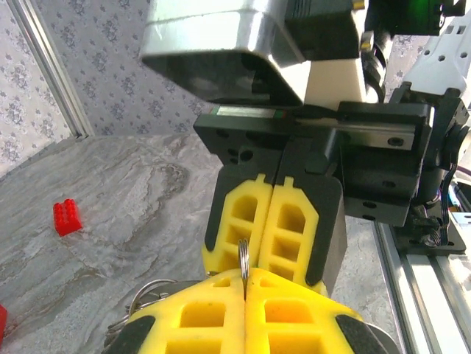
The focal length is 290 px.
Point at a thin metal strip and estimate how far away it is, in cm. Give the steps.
Pixel: (26, 16)
Endpoints: (42, 71), (60, 62)
Apparent size = √((60 − 42)² + (71 − 62)²) = 20 px
Real size ≈ 4.8 cm
Distance = focal length × real size / apparent size = 290 × 4.8 / 20 = 69.6 cm
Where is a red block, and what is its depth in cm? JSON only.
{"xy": [68, 223], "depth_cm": 42.8}
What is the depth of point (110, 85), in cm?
74.8
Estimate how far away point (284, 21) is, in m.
0.07
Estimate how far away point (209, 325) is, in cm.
7.3
